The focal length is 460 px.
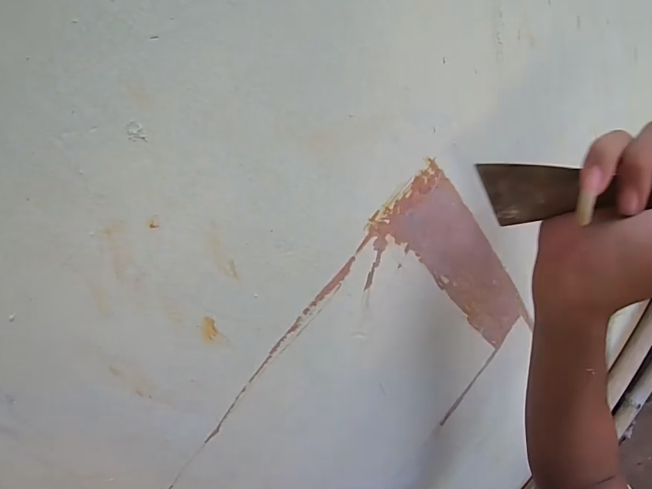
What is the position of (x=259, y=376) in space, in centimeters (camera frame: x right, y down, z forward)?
(-3.2, 6.3, 21.1)

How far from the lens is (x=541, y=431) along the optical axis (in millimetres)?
290

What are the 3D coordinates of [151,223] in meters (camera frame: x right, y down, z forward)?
(-0.059, -0.008, 0.147)

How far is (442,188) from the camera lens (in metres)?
0.239

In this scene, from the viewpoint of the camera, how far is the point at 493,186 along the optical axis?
217mm

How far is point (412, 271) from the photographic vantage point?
0.253m

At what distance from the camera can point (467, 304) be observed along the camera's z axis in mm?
319

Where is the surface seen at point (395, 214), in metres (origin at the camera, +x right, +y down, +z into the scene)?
(0.034, -0.015, 0.224)

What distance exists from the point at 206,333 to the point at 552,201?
18.0 centimetres

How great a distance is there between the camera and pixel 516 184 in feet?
0.689

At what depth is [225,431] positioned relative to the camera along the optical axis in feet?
0.690

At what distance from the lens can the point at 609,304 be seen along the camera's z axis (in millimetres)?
190

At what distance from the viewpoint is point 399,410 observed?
324mm
